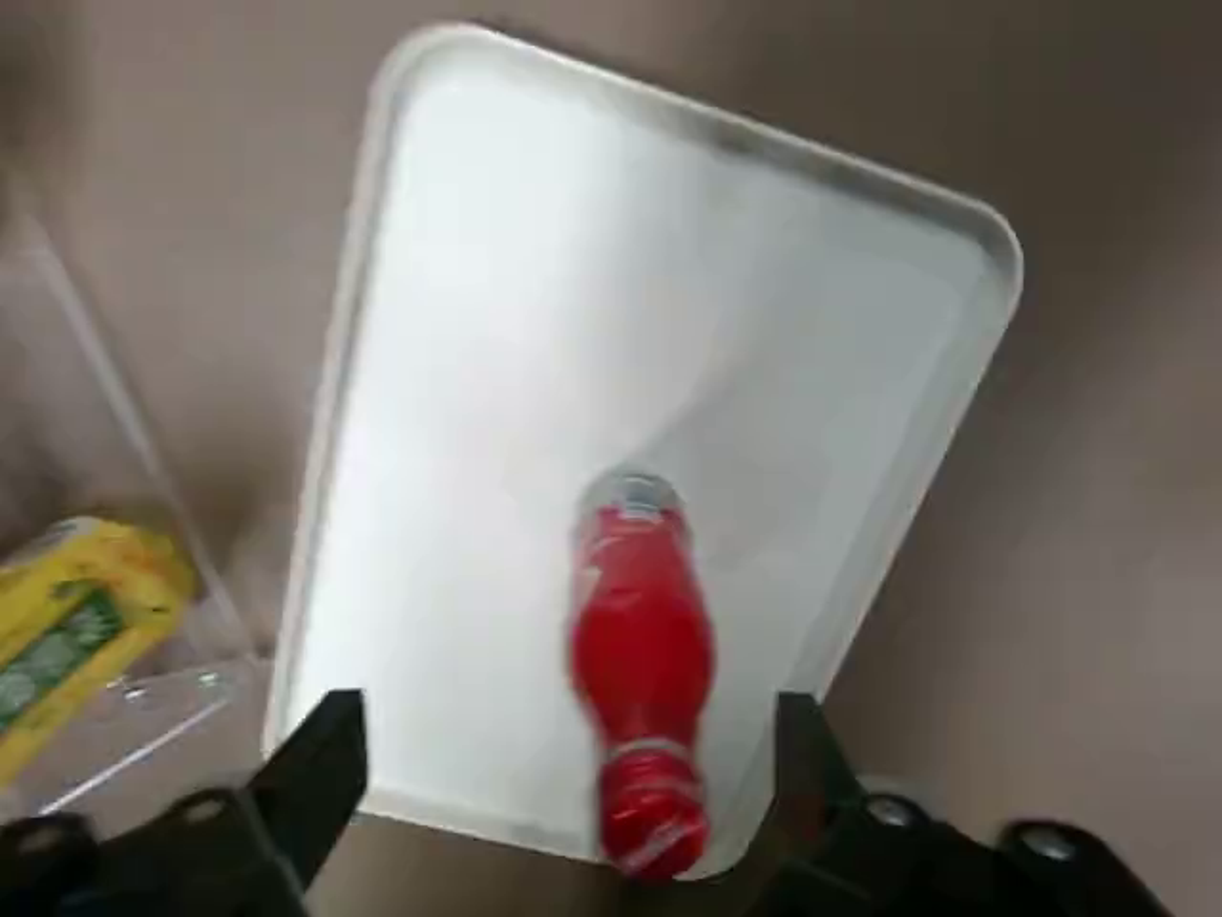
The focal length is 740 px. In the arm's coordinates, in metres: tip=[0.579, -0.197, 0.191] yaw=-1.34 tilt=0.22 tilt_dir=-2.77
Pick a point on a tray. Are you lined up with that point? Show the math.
Tray: pixel (604, 272)
Spot straight below the gripper: (588, 440)
Error right in the image ~ 0.008 m
Error up in the image ~ 0.073 m
Image right, in the arm's axes = (cos(yaw), sin(yaw)) = (cos(-1.34), sin(-1.34)) = (0.229, -0.973)
Image up, in the arm's axes = (-sin(yaw), cos(yaw)) = (0.973, 0.229)
Move = error right * image right + error up * image up = 0.008 * (0.229, -0.973) + 0.073 * (0.973, 0.229) = (0.073, 0.009) m
New position = tip + move = (0.579, -0.197) + (0.073, 0.009) = (0.652, -0.188) m
Distance to move = sqrt(0.073**2 + 0.009**2) = 0.074 m
Lined up (within 0.02 m)? 0.074 >= 0.02, so no
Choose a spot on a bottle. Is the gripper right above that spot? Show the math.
Bottle: pixel (642, 631)
Spot straight below the gripper: (588, 440)
Error right in the image ~ 0.019 m
Error up in the image ~ -0.035 m
Image right, in the arm's axes = (cos(yaw), sin(yaw)) = (cos(-1.34), sin(-1.34)) = (0.229, -0.973)
Image up, in the arm's axes = (-sin(yaw), cos(yaw)) = (0.973, 0.229)
Move = error right * image right + error up * image up = 0.019 * (0.229, -0.973) + (-0.035) * (0.973, 0.229) = (-0.030, -0.027) m
New position = tip + move = (0.579, -0.197) + (-0.030, -0.027) = (0.549, -0.224) m
Distance to move = sqrt((-0.030)**2 + (-0.027)**2) = 0.040 m
Lined up (within 0.02 m)? 0.040 >= 0.02, so no
